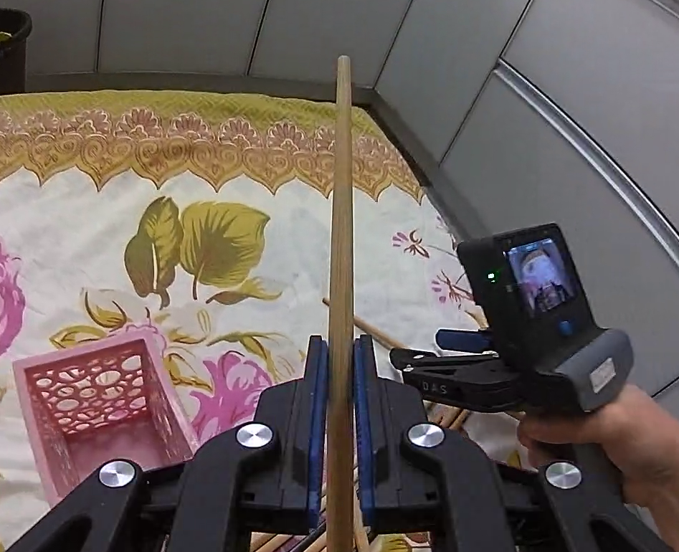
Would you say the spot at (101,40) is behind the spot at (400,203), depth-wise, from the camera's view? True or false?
True

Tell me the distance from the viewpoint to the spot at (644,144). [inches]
The camera is 23.2 inches from the spot at (644,144).

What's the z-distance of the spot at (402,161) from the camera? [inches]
Maybe 22.4 inches.

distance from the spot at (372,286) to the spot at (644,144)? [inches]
22.0 inches

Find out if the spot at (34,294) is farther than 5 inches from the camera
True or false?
True

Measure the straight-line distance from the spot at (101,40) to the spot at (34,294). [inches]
Looks like 32.4 inches.

